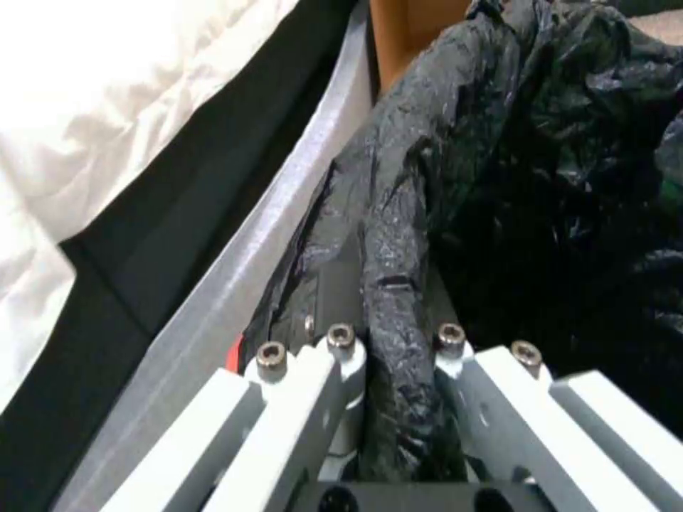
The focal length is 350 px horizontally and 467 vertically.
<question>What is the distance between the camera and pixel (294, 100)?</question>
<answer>Looks like 60.0 centimetres.</answer>
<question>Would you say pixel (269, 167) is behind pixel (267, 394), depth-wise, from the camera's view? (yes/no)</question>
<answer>yes</answer>
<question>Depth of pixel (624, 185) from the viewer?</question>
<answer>About 16.8 centimetres from the camera.</answer>
